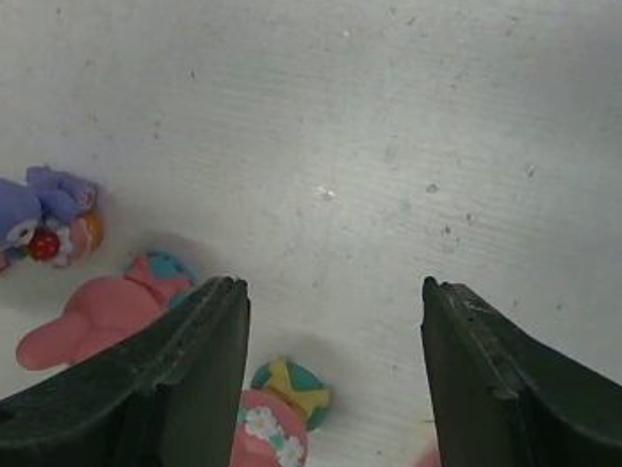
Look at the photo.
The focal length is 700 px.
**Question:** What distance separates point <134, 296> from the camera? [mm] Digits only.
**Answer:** 293

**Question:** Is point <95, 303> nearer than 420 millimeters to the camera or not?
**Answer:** Yep

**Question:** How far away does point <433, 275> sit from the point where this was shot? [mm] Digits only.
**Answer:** 285

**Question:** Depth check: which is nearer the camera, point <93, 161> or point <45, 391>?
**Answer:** point <45, 391>

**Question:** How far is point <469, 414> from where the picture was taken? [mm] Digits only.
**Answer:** 103

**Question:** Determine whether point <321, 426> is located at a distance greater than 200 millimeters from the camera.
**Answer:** Yep

